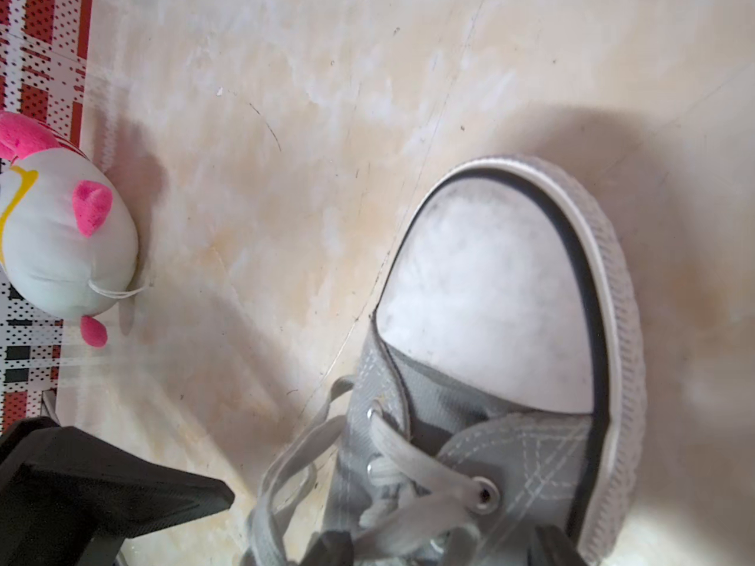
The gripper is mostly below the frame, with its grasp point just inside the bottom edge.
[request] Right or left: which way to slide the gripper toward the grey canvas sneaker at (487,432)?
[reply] right
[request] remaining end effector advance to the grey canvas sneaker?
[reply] around 1.9 cm
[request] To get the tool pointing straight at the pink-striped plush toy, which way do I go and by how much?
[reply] 27.3 cm to the left, 2.4 cm up
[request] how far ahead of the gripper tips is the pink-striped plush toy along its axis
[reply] around 22.3 cm
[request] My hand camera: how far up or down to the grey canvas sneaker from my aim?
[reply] 2.1 cm up
